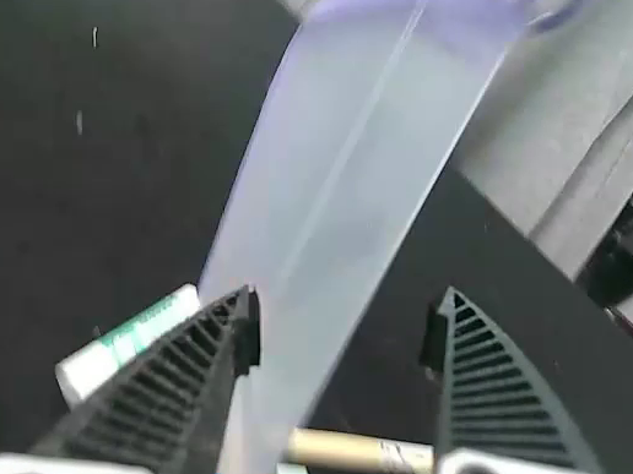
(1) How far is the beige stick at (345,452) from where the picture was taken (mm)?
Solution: 290 mm
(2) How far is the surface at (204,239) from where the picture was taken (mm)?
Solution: 347 mm
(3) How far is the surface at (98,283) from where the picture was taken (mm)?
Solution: 298 mm
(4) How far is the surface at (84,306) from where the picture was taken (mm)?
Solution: 286 mm
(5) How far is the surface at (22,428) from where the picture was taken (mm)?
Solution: 240 mm
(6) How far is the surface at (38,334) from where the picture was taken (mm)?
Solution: 268 mm
